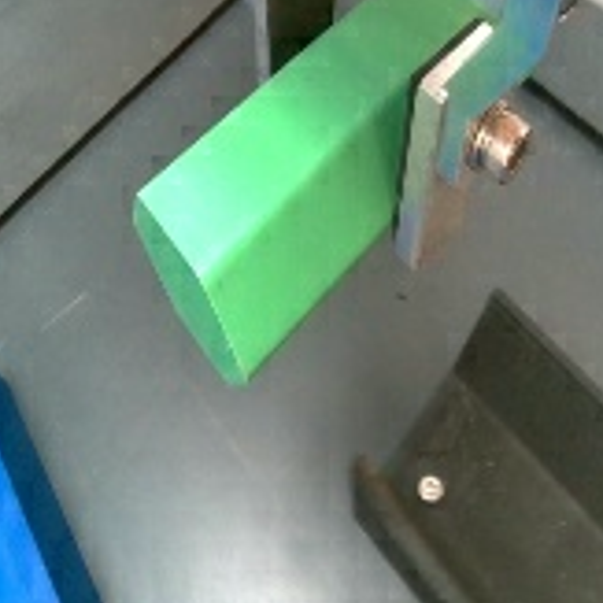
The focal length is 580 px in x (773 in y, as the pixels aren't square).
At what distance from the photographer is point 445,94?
112 millimetres

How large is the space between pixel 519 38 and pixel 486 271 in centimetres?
23.5

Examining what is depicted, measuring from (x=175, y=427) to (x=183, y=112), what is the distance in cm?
16.2

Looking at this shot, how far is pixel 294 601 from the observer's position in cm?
27.9

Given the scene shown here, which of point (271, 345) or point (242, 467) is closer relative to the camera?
point (271, 345)

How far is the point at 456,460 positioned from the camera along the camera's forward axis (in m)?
0.286

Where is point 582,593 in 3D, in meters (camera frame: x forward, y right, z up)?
(0.260, 0.128, -0.100)

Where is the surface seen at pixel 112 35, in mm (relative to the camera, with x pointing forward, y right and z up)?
(374, -122, 130)

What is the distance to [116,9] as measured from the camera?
372mm

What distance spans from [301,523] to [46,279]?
0.189m

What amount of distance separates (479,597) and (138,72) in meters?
0.313

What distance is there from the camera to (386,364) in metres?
0.313

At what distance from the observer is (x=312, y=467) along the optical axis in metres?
0.299

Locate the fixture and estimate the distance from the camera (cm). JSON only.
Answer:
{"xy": [541, 497], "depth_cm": 27.6}

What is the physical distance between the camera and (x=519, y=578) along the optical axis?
265 millimetres

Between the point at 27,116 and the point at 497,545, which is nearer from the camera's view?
the point at 497,545

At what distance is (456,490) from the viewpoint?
281 millimetres

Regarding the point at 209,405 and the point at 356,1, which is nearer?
the point at 209,405
